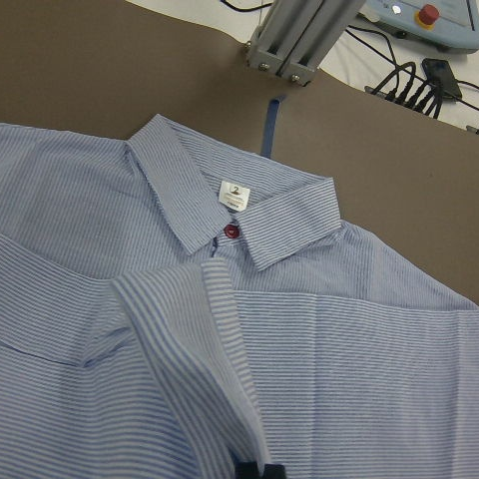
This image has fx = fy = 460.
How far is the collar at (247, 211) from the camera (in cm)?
37.7
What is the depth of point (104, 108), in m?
0.377
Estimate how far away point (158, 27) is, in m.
0.426
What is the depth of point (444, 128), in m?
0.515
